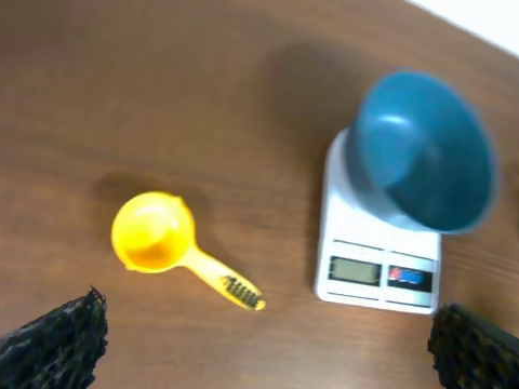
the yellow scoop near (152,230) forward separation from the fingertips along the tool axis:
0.193 metres
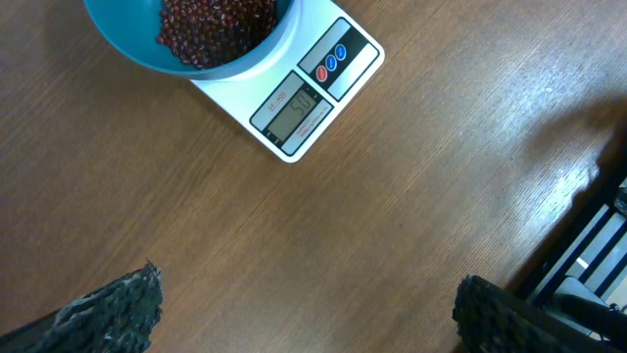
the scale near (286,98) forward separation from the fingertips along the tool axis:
0.247 metres
